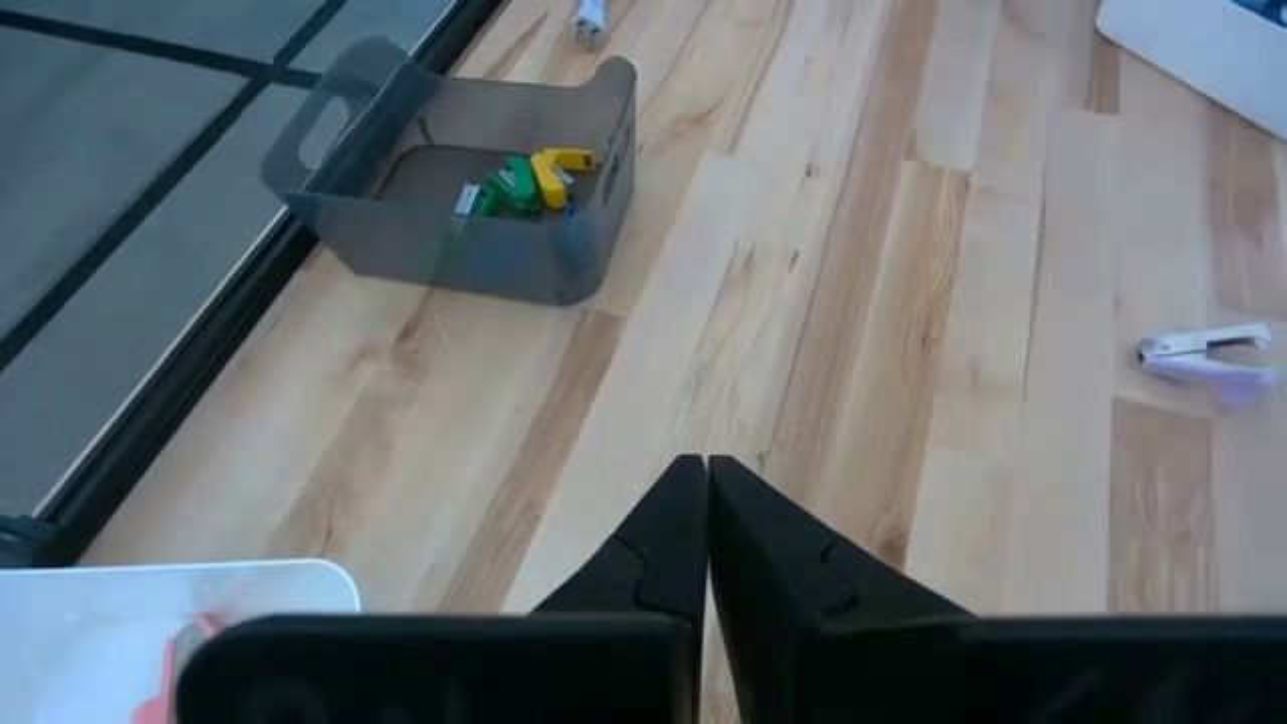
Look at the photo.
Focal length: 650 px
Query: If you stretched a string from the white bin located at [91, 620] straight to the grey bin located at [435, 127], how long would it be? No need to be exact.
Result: 35 centimeters
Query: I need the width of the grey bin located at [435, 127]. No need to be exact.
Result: 21 centimeters
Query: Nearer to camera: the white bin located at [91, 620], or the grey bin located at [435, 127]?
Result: the white bin
